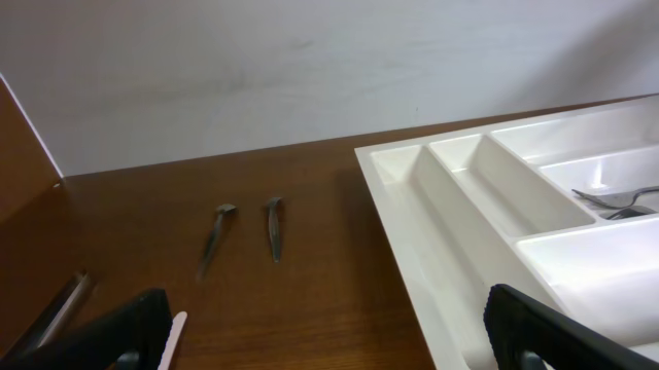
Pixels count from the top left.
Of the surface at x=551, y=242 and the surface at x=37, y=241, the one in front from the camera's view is the surface at x=551, y=242.
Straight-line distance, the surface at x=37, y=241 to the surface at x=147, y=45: 34 cm.
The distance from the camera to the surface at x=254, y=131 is 62 cm.
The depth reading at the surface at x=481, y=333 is 26 cm.
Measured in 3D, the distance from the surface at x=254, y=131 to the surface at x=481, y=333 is 50 cm.
